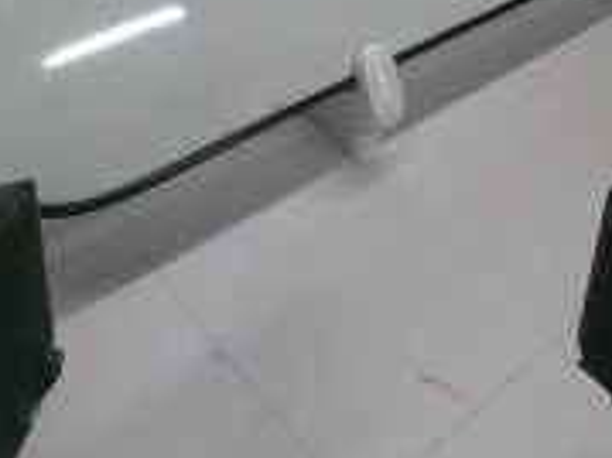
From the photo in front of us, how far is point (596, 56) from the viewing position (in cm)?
29.6

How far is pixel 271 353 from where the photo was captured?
182mm

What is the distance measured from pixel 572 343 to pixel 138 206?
0.410 feet

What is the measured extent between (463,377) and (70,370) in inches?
3.86

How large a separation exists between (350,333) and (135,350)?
5.5 centimetres

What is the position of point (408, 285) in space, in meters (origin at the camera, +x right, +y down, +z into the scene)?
(0.028, 0.016, 0.206)

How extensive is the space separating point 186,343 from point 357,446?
0.048 meters

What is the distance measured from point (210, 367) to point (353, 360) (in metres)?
0.037

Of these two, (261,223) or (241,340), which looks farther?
(261,223)

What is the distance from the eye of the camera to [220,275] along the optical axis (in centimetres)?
19.3

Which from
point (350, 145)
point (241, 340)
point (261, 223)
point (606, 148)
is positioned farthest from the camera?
point (606, 148)

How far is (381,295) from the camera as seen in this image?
201 mm

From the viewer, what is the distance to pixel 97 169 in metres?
0.165

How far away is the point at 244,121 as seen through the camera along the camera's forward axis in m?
0.188

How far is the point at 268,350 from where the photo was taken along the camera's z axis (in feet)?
0.599

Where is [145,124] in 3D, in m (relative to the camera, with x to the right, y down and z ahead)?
(-0.037, -0.023, 0.170)

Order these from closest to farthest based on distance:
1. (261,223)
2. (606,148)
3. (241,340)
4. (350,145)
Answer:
(241,340)
(261,223)
(350,145)
(606,148)

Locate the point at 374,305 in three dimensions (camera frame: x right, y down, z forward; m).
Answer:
(0.018, 0.021, 0.199)

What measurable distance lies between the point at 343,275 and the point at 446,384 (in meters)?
0.040

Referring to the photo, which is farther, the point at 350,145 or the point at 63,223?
the point at 350,145

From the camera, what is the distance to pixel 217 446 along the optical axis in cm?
16.4

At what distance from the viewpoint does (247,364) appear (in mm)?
179

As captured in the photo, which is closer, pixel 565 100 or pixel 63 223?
pixel 63 223
